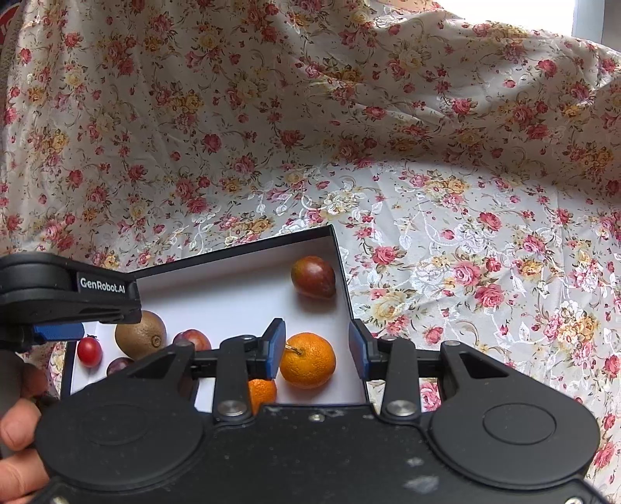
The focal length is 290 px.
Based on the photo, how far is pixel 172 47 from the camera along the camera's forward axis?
0.253 metres

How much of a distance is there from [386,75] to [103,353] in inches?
18.15

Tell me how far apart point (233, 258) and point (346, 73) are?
0.806 ft

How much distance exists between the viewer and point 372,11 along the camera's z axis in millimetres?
248

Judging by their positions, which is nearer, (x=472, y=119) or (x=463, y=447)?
(x=463, y=447)

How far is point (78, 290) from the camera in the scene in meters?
0.083

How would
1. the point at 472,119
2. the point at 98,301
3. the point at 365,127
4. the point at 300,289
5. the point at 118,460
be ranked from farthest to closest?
the point at 365,127 > the point at 472,119 > the point at 300,289 > the point at 98,301 > the point at 118,460

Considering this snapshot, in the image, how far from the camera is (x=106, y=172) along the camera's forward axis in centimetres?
31.4

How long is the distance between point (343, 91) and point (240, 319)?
10.73 inches

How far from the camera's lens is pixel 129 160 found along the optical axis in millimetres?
318

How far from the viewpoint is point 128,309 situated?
119 millimetres

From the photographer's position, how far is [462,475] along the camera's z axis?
0.115 feet

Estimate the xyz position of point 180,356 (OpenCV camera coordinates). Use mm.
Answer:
(-42, 31, 78)

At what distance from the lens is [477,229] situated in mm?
259

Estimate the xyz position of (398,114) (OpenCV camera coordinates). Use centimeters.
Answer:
(9.3, -16.4, 30.3)

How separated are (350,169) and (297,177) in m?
0.068

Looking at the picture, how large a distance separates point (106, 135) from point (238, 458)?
0.421 metres

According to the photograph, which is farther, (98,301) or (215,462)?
(98,301)

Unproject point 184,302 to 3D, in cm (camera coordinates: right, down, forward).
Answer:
(-13.8, 5.0, 27.1)

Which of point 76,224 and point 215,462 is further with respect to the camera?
point 76,224

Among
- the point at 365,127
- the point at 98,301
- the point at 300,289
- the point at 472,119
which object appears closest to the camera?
the point at 98,301

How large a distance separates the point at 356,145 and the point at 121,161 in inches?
12.70

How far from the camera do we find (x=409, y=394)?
60 millimetres
